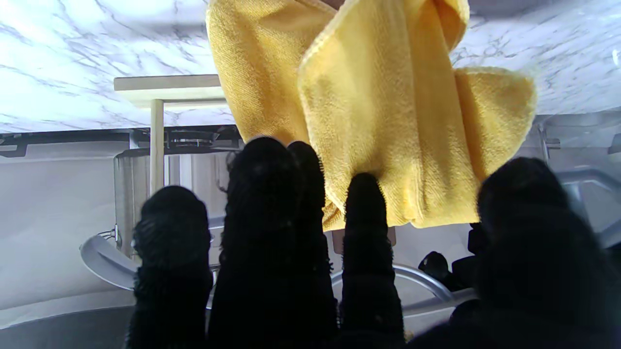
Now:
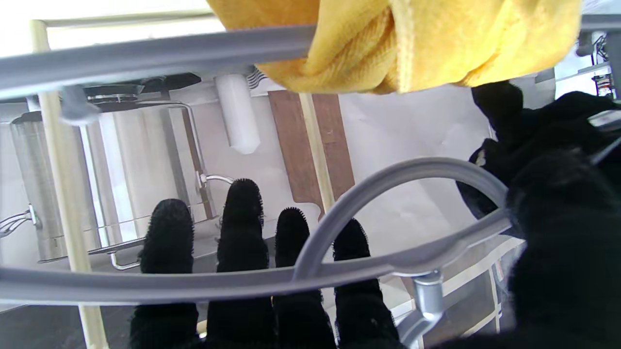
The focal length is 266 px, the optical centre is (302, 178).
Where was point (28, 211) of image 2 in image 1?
[113, 230]
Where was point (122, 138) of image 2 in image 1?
[195, 177]
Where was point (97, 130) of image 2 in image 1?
[177, 167]
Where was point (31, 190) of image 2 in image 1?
[119, 212]
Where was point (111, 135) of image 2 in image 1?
[187, 173]
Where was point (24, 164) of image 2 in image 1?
[118, 190]
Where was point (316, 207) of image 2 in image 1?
hidden
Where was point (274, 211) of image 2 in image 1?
hidden
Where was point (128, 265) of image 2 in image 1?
hidden
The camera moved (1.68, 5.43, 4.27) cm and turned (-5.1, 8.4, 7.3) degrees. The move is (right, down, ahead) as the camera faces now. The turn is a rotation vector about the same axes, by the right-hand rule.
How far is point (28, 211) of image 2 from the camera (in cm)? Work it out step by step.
Match in image 1: (113, 230)
Lens distortion: too large to triangulate
Estimated depth ≈ 41.4 cm
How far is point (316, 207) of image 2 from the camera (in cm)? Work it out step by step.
Match in image 1: hidden, so can't triangulate
Estimated depth ≈ 56.3 cm
